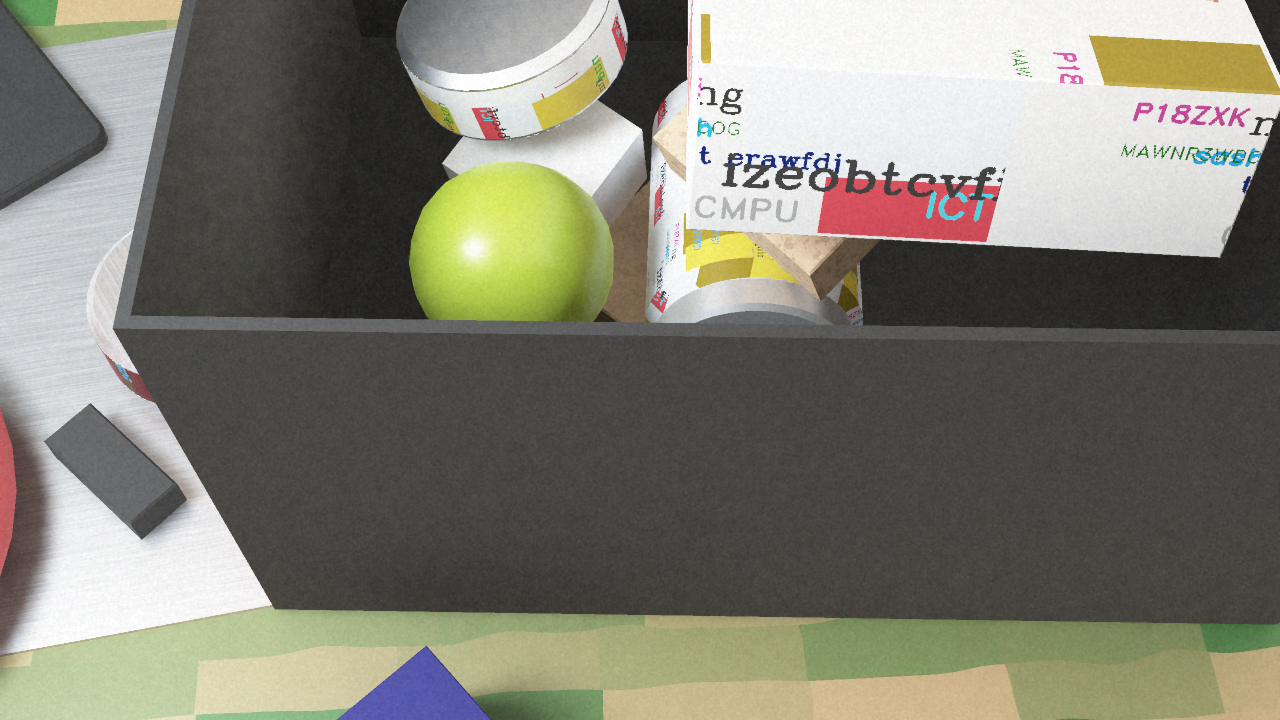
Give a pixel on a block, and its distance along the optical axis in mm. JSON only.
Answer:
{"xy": [116, 471], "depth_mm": 636}

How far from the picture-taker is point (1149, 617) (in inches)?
24.28

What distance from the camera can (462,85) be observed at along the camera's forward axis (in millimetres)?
569

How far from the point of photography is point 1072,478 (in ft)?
1.664

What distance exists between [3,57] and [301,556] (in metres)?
0.337

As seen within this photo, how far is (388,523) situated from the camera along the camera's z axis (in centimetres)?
54.8

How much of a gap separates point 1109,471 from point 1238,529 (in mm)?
72

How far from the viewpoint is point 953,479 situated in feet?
1.671

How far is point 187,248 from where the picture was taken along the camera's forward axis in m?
0.488

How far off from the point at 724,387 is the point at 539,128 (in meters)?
0.170

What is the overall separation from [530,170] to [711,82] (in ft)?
0.399

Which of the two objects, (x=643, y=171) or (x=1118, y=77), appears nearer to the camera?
(x=1118, y=77)

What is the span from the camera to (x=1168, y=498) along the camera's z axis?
0.520 metres

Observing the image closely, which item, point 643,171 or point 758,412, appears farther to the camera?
point 643,171

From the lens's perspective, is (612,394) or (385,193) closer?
(612,394)

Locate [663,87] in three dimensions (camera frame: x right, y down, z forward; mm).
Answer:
(11, -131, 753)

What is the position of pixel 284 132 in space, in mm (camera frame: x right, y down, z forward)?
(-140, -89, 613)

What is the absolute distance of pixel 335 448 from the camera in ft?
1.631
